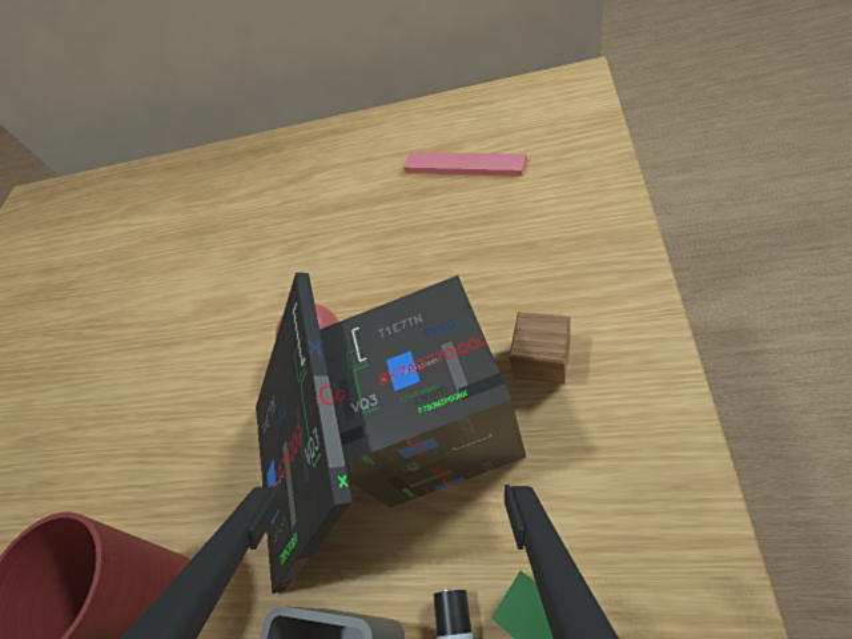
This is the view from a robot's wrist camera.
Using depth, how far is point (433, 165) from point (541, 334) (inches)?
9.8 in
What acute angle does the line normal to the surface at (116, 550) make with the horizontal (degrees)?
7°
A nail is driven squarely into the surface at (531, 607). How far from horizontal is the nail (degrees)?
90°
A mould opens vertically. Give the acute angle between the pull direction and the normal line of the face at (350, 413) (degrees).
0°
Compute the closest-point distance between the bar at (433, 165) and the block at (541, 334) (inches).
7.1 in
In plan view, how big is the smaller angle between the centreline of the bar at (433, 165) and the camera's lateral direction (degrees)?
18°
